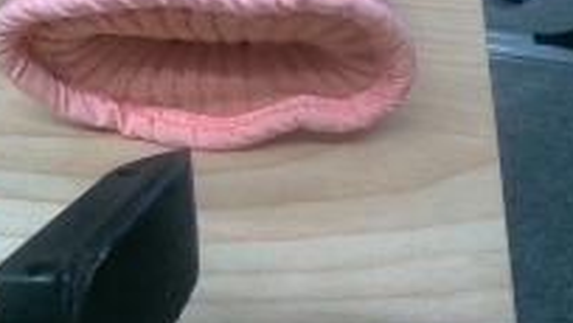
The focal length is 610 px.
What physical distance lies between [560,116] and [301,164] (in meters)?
0.998

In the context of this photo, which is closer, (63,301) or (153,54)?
(63,301)

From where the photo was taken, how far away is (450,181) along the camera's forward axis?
0.520ft

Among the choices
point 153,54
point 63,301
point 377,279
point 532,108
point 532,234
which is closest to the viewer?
point 63,301

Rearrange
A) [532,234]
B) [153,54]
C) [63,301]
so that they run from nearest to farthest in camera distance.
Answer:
[63,301] < [153,54] < [532,234]

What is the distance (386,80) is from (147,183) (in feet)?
0.273

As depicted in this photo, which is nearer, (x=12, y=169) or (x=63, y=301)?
(x=63, y=301)

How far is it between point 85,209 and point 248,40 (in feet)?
0.245

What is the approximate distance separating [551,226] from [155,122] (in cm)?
83.2

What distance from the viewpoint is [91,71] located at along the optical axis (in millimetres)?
162

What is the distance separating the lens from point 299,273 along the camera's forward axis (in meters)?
0.141

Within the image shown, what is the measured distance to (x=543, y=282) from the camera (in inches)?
31.78

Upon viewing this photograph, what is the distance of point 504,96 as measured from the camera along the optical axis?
1.071 metres

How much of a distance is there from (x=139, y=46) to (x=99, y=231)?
9.2 cm

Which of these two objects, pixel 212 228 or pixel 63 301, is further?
pixel 212 228

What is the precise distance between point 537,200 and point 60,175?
866mm

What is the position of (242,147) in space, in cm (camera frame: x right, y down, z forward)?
(-1.1, -0.4, 16.8)

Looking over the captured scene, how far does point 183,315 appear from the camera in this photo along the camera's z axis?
13.5cm

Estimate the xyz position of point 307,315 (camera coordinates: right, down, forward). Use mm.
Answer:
(5, 34, 134)

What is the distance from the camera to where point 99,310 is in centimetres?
7.0

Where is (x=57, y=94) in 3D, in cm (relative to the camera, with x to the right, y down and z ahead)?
(-5.7, -1.7, 16.4)

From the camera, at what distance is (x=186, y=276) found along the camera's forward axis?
0.094 m

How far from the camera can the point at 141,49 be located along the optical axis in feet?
0.518
